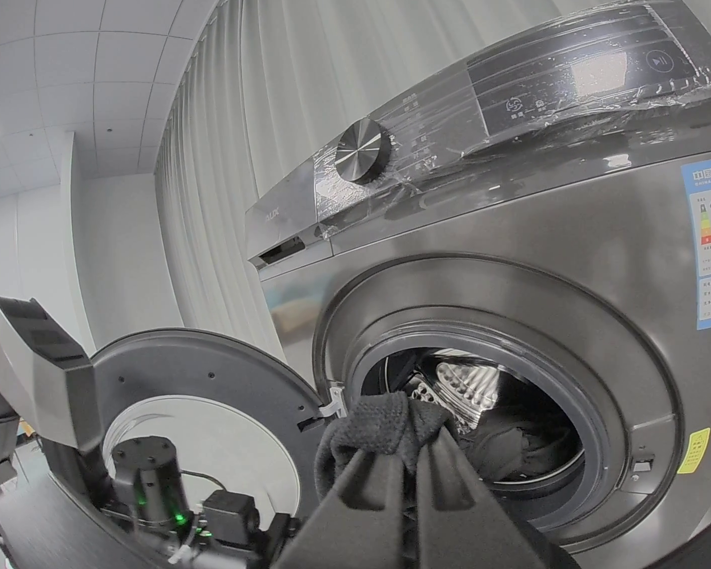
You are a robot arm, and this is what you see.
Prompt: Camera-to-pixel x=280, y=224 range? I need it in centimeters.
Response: 33.9

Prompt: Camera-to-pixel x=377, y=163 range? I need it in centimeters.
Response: 20.2

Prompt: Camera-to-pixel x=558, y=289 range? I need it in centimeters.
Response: 14.8

